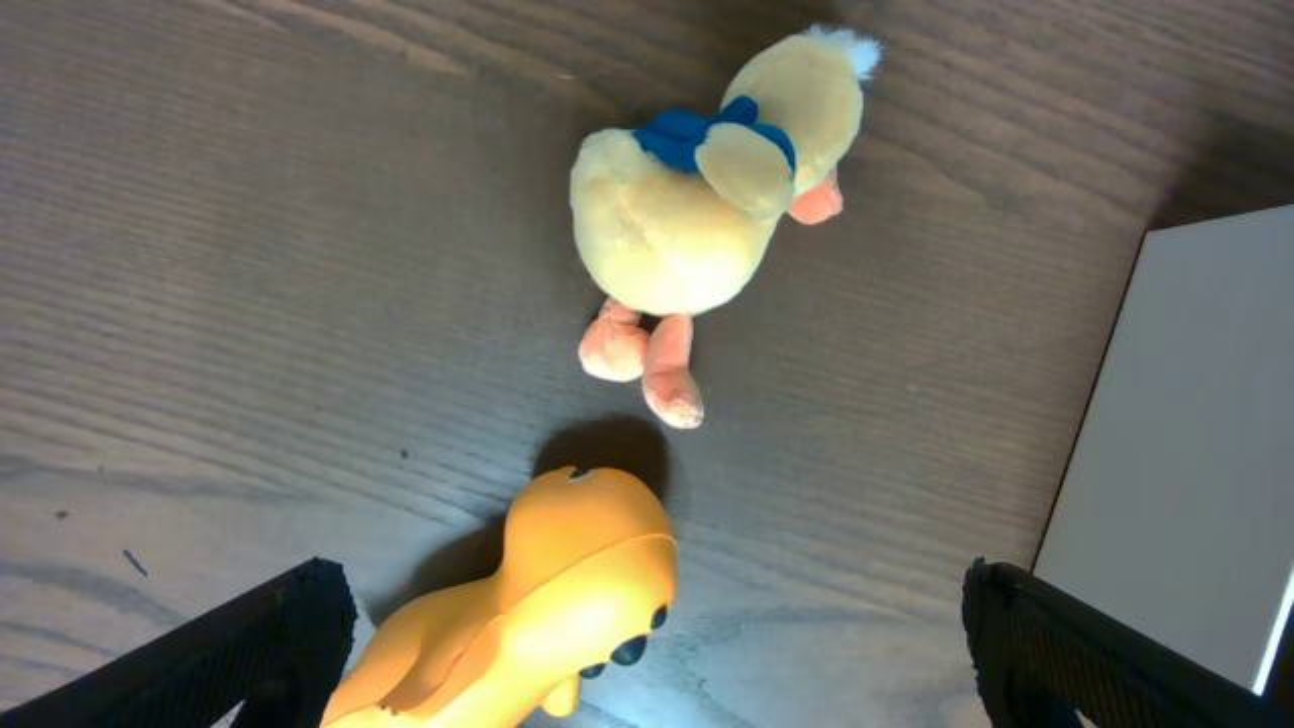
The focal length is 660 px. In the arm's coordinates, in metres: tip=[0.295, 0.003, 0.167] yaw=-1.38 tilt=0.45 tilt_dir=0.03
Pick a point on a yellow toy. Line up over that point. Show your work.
Yellow toy: at (488, 648)
Going straight down, the gripper lands at: (616, 438)
Gap right in the picture ≈ -0.042 m
Gap up in the picture ≈ -0.058 m
Picture right, in the arm's axes = (cos(yaw), sin(yaw)) = (cos(-1.38), sin(-1.38)) = (0.190, -0.982)
Picture up, in the arm's axes = (-sin(yaw), cos(yaw)) = (0.982, 0.190)
Move = gap right * picture right + gap up * picture up = -0.042 * (0.190, -0.982) + (-0.058) * (0.982, 0.190) = (-0.065, 0.030) m
New position = tip + move = (0.295, 0.003) + (-0.065, 0.030) = (0.230, 0.033) m
Length of the move = sqrt((-0.065)^2 + 0.030^2) = 0.072 m
Already lined up (within 0.02 m)? 0.072 >= 0.02, so no
